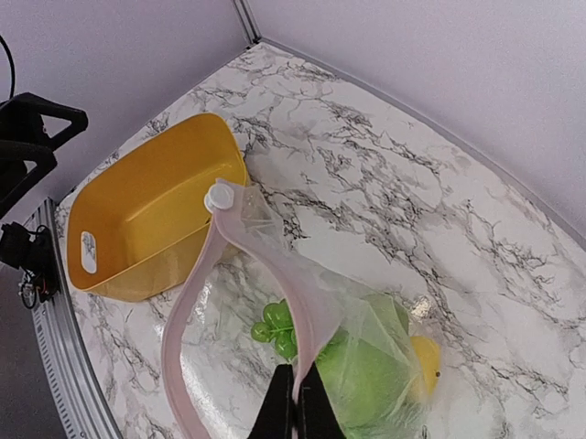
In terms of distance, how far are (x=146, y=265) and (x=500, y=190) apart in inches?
19.77

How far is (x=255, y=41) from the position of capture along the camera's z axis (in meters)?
0.791

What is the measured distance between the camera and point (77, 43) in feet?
1.733

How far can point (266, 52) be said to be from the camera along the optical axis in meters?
0.707

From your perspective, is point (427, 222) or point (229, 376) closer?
point (229, 376)

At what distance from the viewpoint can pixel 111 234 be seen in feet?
1.689

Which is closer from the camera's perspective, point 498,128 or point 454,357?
point 454,357

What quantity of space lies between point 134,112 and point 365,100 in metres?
0.577

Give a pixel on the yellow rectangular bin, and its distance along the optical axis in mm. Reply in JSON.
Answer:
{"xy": [151, 215], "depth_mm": 539}

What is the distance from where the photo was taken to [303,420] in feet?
0.210

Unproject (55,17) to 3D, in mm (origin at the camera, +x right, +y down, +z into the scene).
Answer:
(-495, -429, 457)

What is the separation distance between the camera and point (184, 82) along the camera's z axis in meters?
0.772

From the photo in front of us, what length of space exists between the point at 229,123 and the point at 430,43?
0.403m

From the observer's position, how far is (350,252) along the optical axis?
417 millimetres

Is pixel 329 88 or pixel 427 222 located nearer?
pixel 427 222

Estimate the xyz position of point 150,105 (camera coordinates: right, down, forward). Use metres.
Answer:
(-0.357, -0.295, 0.750)

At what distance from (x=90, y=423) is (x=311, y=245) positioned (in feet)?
1.578

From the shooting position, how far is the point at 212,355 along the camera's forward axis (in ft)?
1.302

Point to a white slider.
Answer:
[218,195]
